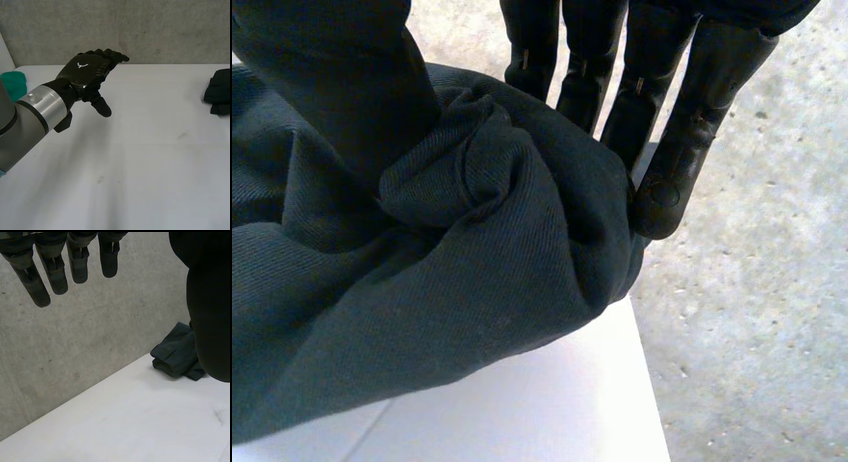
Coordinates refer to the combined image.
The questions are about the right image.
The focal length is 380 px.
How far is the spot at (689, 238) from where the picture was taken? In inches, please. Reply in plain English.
Looks like 18.7 in.
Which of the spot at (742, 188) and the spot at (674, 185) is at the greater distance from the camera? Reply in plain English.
The more distant is the spot at (742, 188).
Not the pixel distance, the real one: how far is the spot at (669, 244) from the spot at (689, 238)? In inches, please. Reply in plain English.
About 1.0 in apart.
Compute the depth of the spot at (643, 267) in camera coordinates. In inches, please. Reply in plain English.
Close to 19.3 in.
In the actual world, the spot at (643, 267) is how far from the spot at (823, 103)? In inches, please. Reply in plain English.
I'd say 10.9 in.
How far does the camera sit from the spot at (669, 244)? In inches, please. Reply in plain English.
The depth is 18.9 in.
